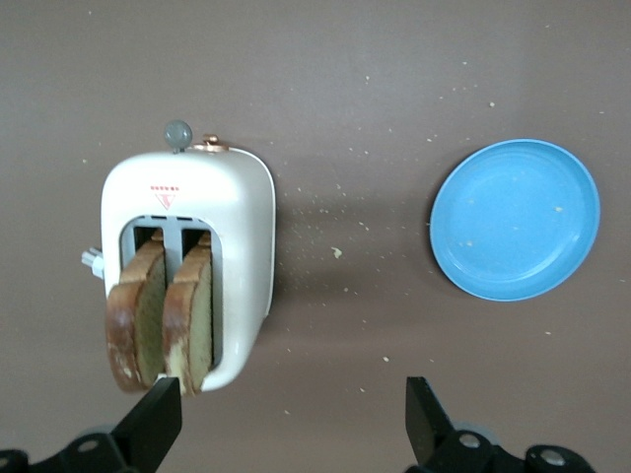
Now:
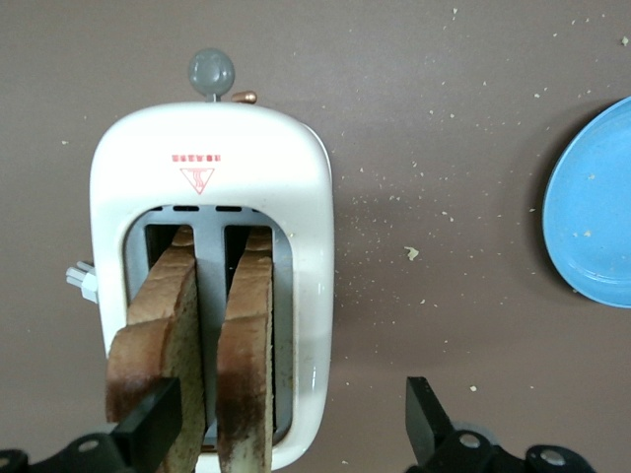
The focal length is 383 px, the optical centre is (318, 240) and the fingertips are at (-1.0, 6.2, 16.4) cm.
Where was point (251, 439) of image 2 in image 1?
[180, 344]
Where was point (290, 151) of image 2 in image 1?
[221, 185]
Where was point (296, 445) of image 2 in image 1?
[226, 372]
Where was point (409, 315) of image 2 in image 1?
[336, 300]
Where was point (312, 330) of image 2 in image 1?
[236, 296]
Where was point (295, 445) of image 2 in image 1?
[225, 372]
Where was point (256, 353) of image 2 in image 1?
[186, 299]
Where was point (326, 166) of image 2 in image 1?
[250, 192]
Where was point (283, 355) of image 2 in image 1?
[218, 312]
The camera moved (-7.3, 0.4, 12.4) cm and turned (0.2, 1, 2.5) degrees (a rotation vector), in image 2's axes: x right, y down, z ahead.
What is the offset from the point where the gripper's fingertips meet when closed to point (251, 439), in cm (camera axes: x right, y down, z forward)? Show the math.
In image 1: (180, 344)
Lens distortion: small
With the camera's turn undone = (180, 344) rotated by (-0.2, -1, -2.5) degrees = (177, 352)
Shift in y = 352 - 439 = -87 px
Pixels from centre = 352 - 240 = 112 px
Depth = (focal length * move down - pixels from centre * move ahead) / shift = (383 * 0.4 - 112 * 12.4) / (-87) = (153.2 - 1388.8) / (-87) = -1235.6 / (-87) = 14.2 cm
Right of the camera = (x - centre x) * depth / focal length = (251 - 318) * 14.2 / 383 = -2.5 cm
Down from the camera = (y - centre y) * depth / focal length = (439 - 240) * 14.2 / 383 = 7.4 cm
Offset = (right, down, depth) - fingertips = (-2.5, 7.4, 14.2) - (-1.0, 6.2, 16.4) = (-1.5, 1.2, -2.2) cm
Between the fingers? maybe
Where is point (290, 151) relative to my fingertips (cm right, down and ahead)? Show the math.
In image 1: (221, 185)
Lens distortion: small
With the camera's turn undone = (221, 185) rotated by (-0.2, -1, -2.5) degrees = (212, 191)
Shift in x = 212 - 290 = -78 px
Pixels from centre = 212 - 318 = -106 px
Depth = (focal length * move right - pixels from centre * move ahead) / shift = (383 * (-7.3) - (-106) * 12.4) / (-78) = (-2795.9 - (-1314.4)) / (-78) = -1481.5 / (-78) = 19.0 cm
Right of the camera = (x - centre x) * depth / focal length = (290 - 318) * 19.0 / 383 = -1.4 cm
Down from the camera = (y - centre y) * depth / focal length = (151 - 240) * 19.0 / 383 = -4.4 cm
Offset = (right, down, depth) - fingertips = (-1.4, -4.4, 19.0) - (-1.0, 6.2, 16.4) = (-0.4, -10.6, 2.6) cm
Between the fingers? no
